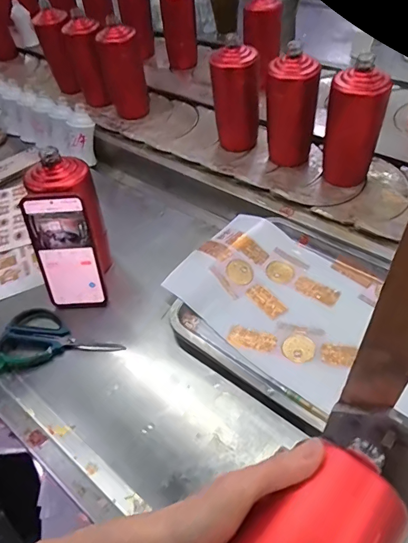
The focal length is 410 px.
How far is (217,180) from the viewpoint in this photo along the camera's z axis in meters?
0.759

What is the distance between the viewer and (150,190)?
30.57 inches

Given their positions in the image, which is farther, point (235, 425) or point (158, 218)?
point (158, 218)

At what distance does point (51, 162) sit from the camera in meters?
0.516

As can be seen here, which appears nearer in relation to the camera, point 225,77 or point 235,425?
point 235,425

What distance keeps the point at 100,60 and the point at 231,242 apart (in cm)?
60.8

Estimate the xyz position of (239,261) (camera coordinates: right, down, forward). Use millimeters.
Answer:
(52, -14, 597)

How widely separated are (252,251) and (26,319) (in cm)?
34.0

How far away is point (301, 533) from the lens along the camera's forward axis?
9.65 inches

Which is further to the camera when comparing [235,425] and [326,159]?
[326,159]

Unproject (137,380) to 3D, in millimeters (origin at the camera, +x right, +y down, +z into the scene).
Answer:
(-81, 133, 495)

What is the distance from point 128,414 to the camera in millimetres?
464

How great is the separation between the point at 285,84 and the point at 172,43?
0.576m

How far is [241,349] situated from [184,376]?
0.081m

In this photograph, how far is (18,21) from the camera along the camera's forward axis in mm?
1349

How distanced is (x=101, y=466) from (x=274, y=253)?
36.6 centimetres

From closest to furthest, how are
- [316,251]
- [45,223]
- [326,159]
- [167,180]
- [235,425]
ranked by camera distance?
[235,425] → [45,223] → [316,251] → [326,159] → [167,180]

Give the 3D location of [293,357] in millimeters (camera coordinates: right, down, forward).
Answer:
(110, 106, 499)

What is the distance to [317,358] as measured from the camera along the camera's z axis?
49.5cm

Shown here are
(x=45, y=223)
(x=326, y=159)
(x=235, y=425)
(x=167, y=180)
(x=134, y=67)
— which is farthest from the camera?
(x=134, y=67)

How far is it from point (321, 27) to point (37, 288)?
157.1cm

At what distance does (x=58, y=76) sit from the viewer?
3.521 ft

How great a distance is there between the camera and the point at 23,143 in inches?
38.95
